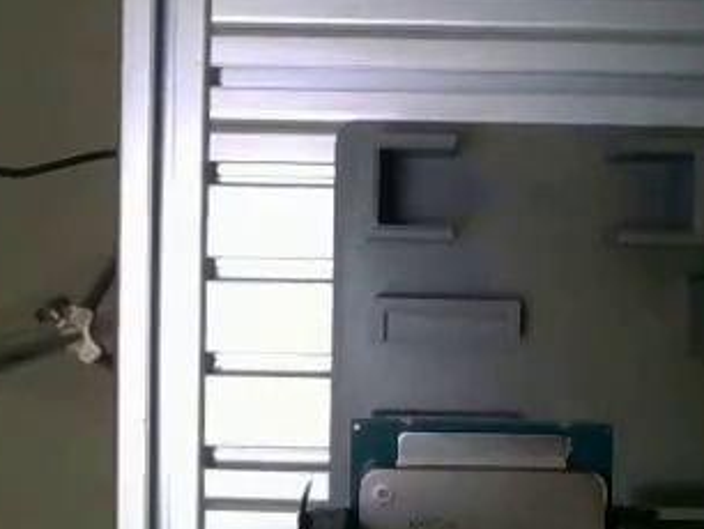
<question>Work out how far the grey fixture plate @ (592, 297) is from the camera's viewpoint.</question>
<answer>36.3 centimeters</answer>
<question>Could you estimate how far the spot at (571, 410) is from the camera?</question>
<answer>36.5 centimeters</answer>
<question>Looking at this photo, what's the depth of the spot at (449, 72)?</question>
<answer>37.1 centimeters</answer>
